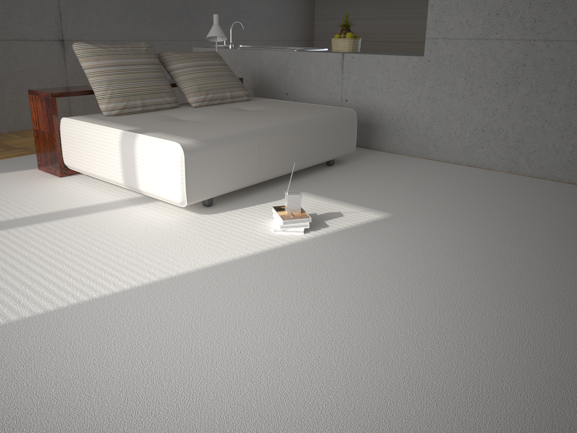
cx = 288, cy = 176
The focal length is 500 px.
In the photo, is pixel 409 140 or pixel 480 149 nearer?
pixel 480 149

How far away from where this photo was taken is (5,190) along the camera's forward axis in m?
3.90

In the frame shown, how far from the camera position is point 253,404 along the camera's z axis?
168cm

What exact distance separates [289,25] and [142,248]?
307 inches

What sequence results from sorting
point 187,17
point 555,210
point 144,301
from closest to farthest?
point 144,301 → point 555,210 → point 187,17

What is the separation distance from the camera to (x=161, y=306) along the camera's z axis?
227 cm

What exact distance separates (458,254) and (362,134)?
2813 mm

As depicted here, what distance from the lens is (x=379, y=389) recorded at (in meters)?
1.77

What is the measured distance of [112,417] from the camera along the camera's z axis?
162 centimetres

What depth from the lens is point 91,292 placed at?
94.3 inches

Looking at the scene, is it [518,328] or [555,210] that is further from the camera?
[555,210]

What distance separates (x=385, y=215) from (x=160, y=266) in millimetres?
1597

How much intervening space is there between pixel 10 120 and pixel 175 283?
4786 mm

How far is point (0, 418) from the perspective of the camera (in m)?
1.61

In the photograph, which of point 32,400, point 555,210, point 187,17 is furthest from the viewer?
point 187,17

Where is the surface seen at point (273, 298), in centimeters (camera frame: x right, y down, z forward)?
(-7, 58, 236)

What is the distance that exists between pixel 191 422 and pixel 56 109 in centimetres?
328

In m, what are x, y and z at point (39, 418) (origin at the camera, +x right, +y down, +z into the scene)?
(-0.81, 0.78, 1.61)

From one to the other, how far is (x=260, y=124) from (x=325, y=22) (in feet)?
23.0

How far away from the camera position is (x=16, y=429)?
61.6 inches

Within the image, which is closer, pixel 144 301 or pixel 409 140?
pixel 144 301

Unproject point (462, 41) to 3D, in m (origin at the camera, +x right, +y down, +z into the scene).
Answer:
(1.62, -1.26, 4.63)

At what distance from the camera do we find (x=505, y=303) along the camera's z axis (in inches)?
92.4
